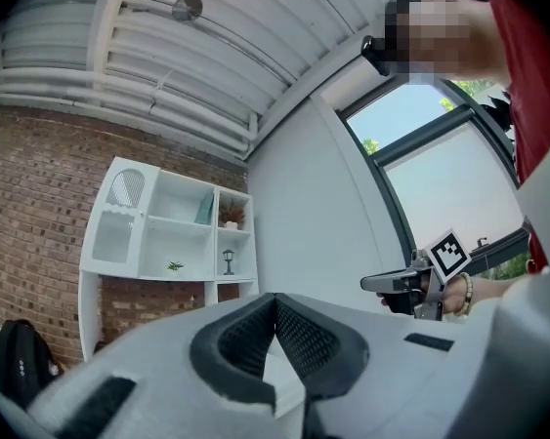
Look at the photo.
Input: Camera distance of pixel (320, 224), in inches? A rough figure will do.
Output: 36 in, roughly.
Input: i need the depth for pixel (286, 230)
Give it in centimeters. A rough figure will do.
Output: Maybe 112 cm.
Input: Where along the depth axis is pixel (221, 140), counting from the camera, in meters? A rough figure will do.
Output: Approximately 1.31 m.
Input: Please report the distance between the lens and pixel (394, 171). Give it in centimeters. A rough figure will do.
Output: Pixel (394, 171) sits about 87 cm away.
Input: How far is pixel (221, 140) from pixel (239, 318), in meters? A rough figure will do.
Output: They're about 1.58 m apart.
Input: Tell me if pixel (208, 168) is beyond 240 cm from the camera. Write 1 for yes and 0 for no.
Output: 0
